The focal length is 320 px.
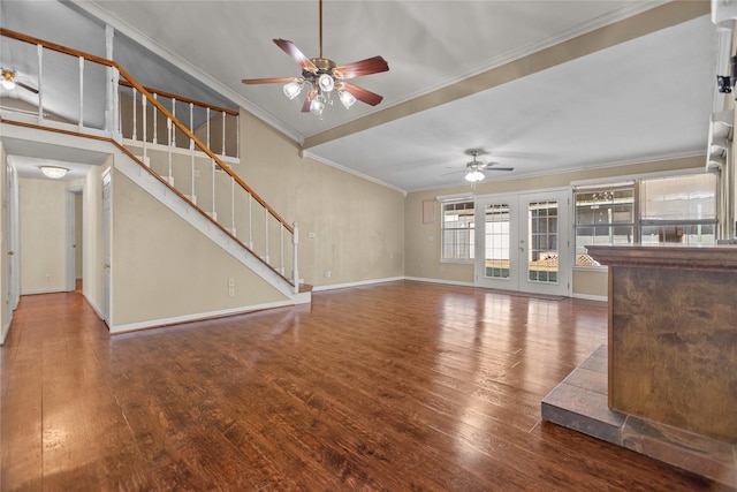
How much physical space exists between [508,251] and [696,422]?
581cm

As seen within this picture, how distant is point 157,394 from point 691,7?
5016mm

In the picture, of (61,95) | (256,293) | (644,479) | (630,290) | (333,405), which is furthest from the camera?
(61,95)

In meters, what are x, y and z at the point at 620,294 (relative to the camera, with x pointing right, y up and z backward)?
(1.38, -0.27, -1.76)

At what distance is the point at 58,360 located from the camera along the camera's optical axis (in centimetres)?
293

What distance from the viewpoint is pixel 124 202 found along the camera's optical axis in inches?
150

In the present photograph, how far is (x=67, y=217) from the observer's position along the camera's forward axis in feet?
21.9

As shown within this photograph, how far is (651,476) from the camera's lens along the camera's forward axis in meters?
1.46

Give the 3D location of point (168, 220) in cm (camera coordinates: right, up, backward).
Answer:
(-256, 32, -410)

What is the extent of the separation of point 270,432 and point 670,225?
6.70m

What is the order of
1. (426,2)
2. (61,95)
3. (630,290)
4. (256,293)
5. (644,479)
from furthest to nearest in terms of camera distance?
(61,95), (256,293), (426,2), (630,290), (644,479)

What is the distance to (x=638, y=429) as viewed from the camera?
1.65 meters

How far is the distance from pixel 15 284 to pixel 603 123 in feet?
28.8

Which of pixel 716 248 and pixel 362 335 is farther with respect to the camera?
pixel 362 335

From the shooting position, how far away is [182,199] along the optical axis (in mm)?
4176

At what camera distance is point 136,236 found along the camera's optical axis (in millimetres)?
3889

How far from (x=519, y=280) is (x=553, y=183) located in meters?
2.10

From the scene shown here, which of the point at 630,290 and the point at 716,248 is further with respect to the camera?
the point at 630,290

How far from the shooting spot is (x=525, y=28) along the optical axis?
3242mm

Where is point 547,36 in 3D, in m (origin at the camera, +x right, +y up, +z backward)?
(1.82, 2.13, -3.26)

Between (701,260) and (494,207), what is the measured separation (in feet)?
19.8

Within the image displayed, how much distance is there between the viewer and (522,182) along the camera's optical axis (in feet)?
22.5
